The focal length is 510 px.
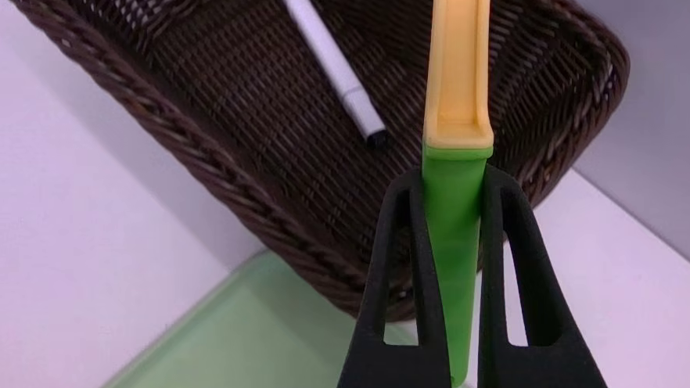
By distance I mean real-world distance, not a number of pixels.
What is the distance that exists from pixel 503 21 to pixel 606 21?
0.056 m

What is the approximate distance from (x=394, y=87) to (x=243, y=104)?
0.103m

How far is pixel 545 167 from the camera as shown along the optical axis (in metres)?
0.216

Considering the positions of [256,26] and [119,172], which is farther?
[256,26]

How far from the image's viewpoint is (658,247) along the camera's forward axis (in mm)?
324

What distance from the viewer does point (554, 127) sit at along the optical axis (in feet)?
0.827

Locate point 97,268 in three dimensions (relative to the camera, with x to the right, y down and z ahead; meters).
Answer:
(-0.139, 0.043, 0.303)

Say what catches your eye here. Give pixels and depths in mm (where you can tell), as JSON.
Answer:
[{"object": "light green tray", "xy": [227, 385], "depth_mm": 273}, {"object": "spoon", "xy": [458, 64]}, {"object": "white marker", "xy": [328, 59], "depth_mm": 342}]

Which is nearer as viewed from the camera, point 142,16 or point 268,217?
point 268,217

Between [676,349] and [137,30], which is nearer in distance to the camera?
[676,349]

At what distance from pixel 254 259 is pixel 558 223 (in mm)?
200

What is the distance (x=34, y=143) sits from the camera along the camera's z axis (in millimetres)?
339

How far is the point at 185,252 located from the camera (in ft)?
1.013

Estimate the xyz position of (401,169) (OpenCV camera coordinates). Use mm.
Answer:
(37, -16, 325)

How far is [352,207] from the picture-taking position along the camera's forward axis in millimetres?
311

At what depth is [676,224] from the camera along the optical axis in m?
0.307

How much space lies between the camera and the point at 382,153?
0.331 metres
